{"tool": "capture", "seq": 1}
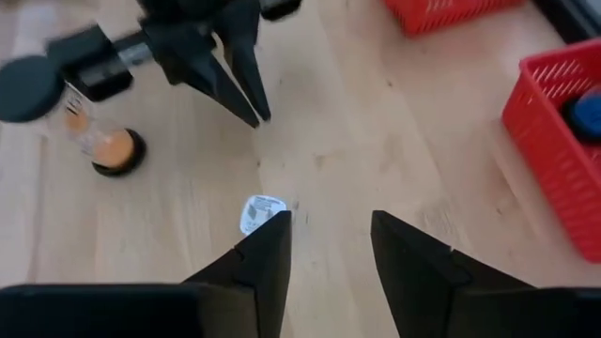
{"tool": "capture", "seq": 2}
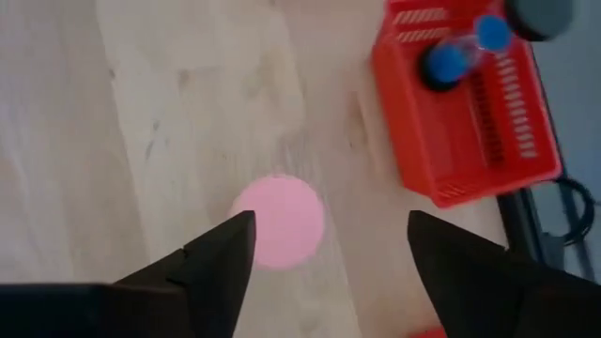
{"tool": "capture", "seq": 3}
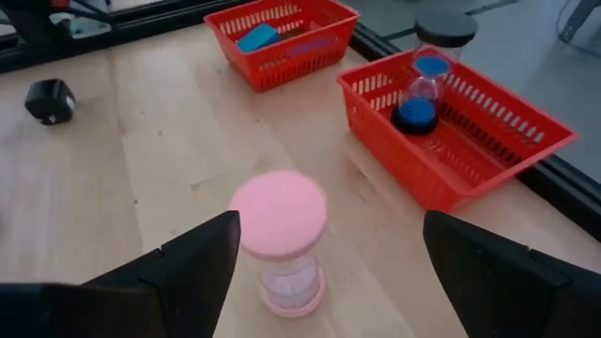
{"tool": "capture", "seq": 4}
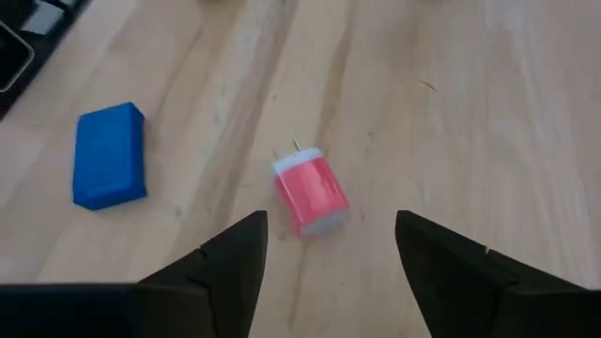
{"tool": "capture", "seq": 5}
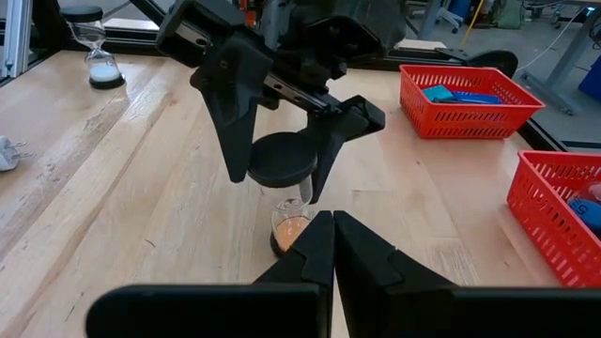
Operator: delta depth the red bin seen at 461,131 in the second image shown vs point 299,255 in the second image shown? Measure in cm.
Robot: 12.9 centimetres.
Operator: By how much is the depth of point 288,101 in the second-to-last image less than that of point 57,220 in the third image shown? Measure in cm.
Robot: 5.0 centimetres.
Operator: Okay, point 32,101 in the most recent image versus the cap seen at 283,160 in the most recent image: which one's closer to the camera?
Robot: The cap seen at 283,160 in the most recent image.
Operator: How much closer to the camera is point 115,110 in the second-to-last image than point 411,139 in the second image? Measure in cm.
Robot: 3.4 centimetres.
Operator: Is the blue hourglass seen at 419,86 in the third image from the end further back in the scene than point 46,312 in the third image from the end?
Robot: Yes.
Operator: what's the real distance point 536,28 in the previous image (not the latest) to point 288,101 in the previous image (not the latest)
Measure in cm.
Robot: 18.5 centimetres.
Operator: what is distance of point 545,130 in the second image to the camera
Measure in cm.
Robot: 22.7 centimetres.
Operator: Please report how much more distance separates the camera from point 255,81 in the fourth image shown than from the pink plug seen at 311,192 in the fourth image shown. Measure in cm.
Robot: 7.2 centimetres.
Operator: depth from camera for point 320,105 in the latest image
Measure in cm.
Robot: 24.0 centimetres.
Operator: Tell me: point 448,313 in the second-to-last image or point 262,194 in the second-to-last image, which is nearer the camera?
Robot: Point 448,313 in the second-to-last image.
